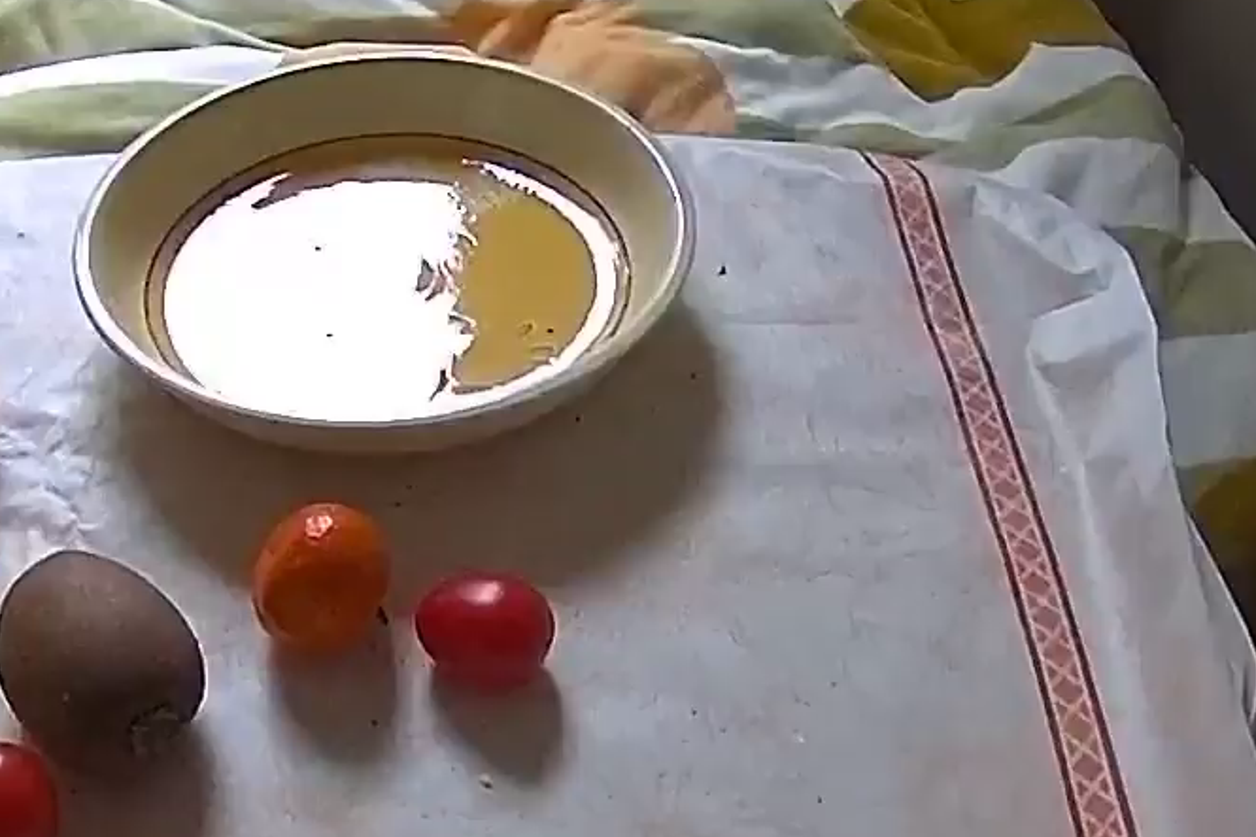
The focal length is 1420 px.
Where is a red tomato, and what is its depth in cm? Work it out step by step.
Pixel: (480, 626)
Edge pixels: (416, 632), (554, 632)
Size in the image = 554 − 416 = 138 px
Real size ≈ 3.5 cm
Distance = focal length × real size / size in the image = 1420 × 3.5 / 138 = 36.0 cm
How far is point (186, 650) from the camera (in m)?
0.341
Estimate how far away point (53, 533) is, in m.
0.402
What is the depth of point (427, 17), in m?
0.885
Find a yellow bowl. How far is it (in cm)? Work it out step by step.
Pixel: (333, 97)
Edge pixels: (76, 250), (690, 250)
Size in the image = 690 − 76 = 614 px
Real size ≈ 19.5 cm
Distance = focal length × real size / size in the image = 1420 × 19.5 / 614 = 45.1 cm
